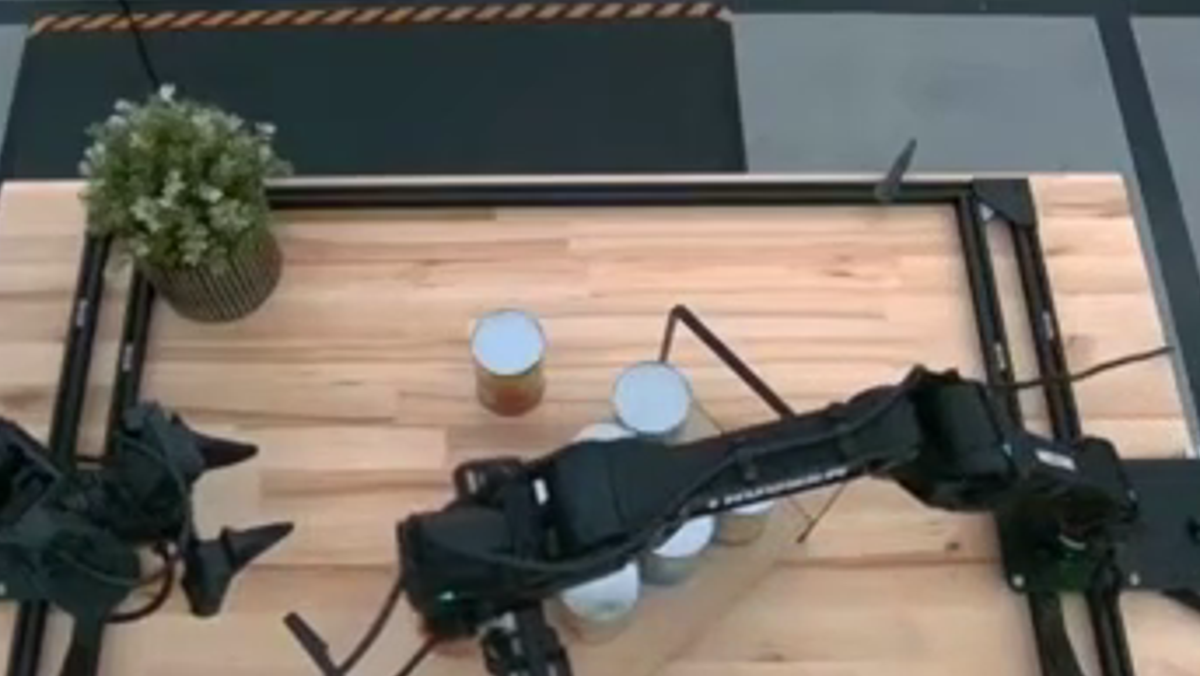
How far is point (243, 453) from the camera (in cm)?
94.6
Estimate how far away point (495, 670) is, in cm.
79.9
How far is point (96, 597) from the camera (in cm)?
74.9
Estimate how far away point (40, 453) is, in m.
0.783
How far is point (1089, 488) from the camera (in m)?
0.869
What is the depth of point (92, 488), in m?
0.829
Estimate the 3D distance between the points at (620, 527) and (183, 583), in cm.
37.3
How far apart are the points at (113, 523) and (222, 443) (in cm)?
13.1
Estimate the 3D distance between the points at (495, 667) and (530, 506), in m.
0.159
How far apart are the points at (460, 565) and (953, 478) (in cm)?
31.2
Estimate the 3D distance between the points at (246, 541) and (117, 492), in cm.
10.3
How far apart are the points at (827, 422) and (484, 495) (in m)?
0.276
